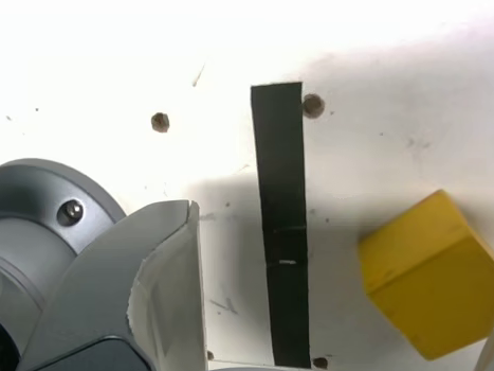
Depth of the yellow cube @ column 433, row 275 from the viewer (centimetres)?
14.0 cm.
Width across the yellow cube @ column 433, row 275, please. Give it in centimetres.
4.1 cm.
